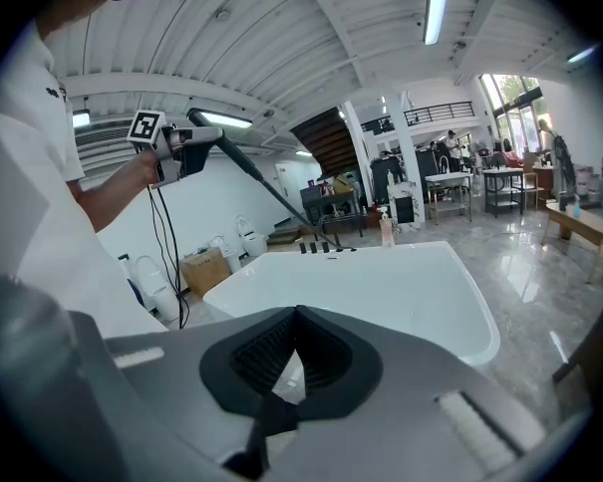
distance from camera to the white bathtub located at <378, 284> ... 91.3 cm
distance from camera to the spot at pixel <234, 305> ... 106.1 cm
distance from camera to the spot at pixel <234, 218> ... 336.0 cm
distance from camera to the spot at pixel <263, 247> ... 339.6 cm
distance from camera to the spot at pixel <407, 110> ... 496.1 cm
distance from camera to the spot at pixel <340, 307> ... 108.1 cm
